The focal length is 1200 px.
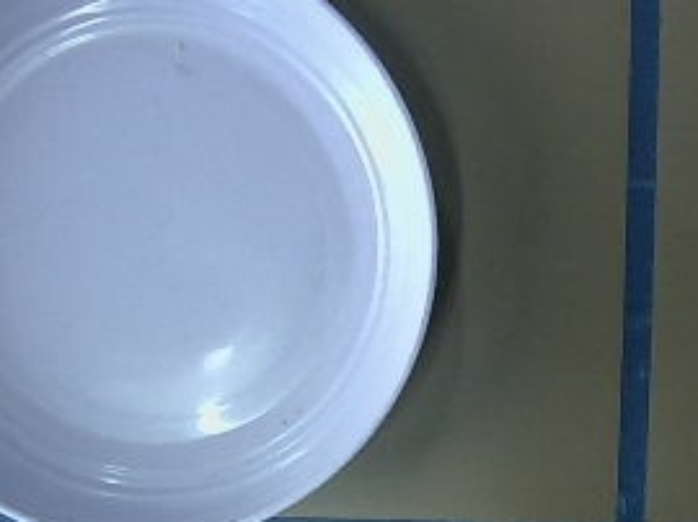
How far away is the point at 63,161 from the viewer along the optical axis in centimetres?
42.2

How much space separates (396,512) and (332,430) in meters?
0.040

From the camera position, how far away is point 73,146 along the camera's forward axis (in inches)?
16.60

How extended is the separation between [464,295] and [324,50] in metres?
0.093

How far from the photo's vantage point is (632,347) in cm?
40.2

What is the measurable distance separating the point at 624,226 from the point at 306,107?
4.51 inches

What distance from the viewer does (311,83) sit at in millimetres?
409

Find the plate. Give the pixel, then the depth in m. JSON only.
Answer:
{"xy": [138, 236], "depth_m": 0.420}

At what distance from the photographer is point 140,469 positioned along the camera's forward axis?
415mm

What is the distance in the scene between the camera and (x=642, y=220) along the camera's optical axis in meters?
0.402

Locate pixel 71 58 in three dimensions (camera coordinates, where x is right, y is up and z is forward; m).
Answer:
(-0.093, 0.067, 0.419)

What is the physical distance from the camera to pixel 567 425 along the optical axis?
405mm

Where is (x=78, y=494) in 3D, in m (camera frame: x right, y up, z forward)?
(-0.092, -0.080, 0.409)

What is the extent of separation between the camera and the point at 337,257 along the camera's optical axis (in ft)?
1.351

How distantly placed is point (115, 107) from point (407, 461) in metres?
0.156
